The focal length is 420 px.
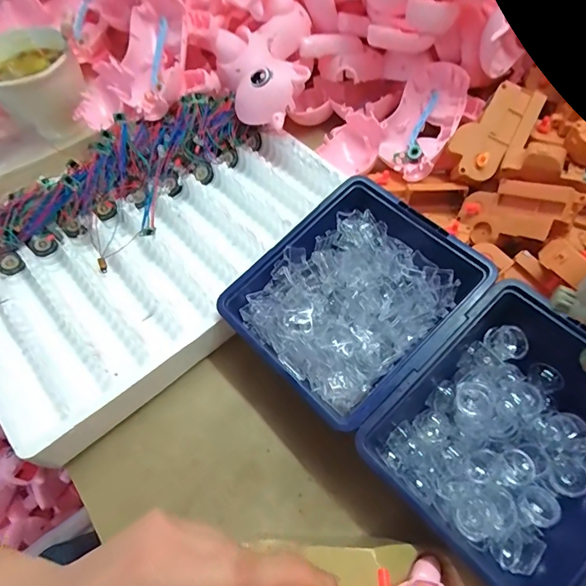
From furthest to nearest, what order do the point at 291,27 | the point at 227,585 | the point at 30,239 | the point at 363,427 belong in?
the point at 291,27
the point at 30,239
the point at 363,427
the point at 227,585

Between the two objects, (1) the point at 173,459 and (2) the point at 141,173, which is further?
(2) the point at 141,173

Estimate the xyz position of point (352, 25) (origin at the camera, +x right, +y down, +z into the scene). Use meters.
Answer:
(0.061, -0.274, 0.436)

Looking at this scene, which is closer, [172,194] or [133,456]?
[133,456]

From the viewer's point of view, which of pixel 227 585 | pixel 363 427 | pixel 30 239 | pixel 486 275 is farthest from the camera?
pixel 30 239

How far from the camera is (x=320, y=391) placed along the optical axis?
0.303 m

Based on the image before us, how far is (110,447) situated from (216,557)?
0.188m

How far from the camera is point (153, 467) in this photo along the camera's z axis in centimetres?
30.8

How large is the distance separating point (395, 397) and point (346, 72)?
34.6 centimetres

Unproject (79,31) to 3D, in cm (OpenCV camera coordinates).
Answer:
(-27.4, -33.6, 55.9)

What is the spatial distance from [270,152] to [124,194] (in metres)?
0.159

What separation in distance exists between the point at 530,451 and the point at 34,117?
583 millimetres

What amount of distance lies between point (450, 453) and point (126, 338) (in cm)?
27.4

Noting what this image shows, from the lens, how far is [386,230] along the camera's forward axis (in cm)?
34.7

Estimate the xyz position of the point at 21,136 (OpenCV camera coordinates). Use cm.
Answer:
(-31.4, -18.0, 50.0)

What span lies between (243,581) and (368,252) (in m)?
0.248

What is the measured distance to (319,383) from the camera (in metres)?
0.308

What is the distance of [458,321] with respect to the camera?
0.281 meters

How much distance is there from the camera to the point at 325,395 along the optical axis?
303mm

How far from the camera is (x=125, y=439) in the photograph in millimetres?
323

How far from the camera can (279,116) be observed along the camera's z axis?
0.405m

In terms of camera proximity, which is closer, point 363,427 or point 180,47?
point 363,427

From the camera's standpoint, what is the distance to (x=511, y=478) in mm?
279
